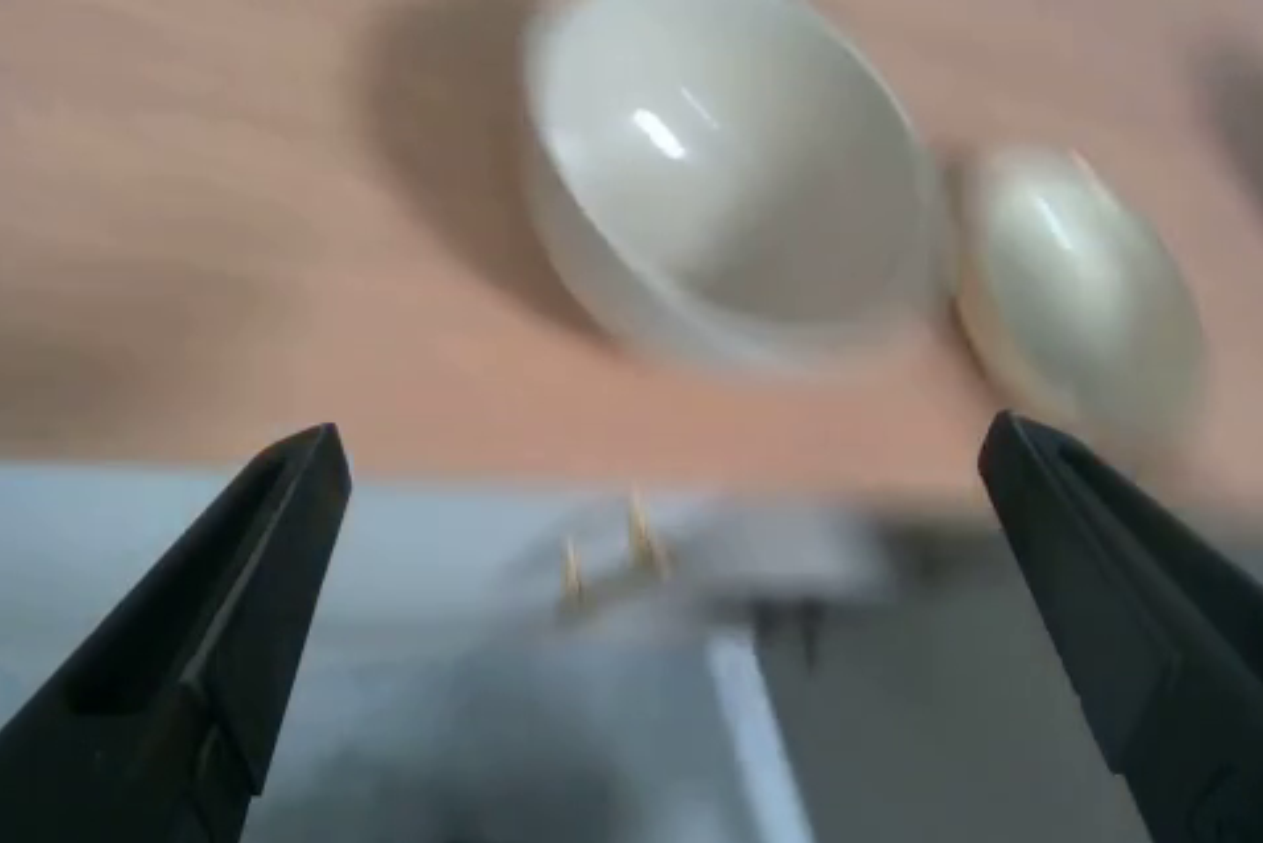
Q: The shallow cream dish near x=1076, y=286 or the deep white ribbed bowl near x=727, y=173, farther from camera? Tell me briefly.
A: The shallow cream dish, I'd say.
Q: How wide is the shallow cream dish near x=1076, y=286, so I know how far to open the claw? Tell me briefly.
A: Around 0.133 m across.
